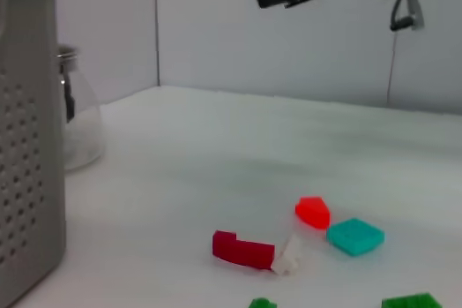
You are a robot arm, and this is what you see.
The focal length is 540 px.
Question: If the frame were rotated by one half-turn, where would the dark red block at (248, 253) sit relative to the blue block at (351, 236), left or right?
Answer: Right.

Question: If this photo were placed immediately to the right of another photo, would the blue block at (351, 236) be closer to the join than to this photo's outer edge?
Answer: No.

